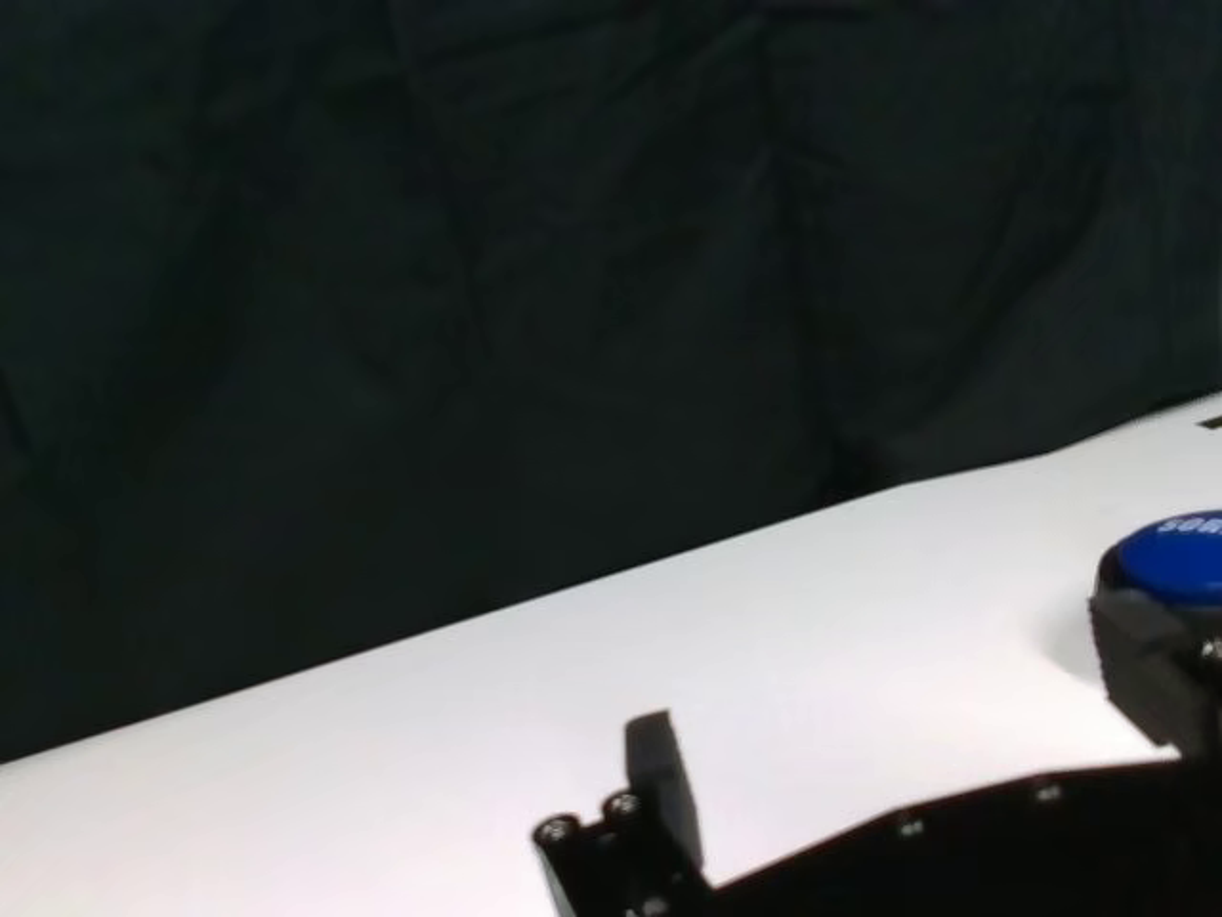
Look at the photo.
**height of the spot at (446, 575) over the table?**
29 mm

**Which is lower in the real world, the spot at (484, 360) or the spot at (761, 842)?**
the spot at (761, 842)

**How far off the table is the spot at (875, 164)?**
169 mm

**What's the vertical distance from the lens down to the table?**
209 mm

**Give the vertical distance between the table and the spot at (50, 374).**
175 mm

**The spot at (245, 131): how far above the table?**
251 mm

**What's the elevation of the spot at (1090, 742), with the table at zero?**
0 mm

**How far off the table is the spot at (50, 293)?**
207 mm

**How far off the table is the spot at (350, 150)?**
234 mm

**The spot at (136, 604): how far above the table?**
63 mm

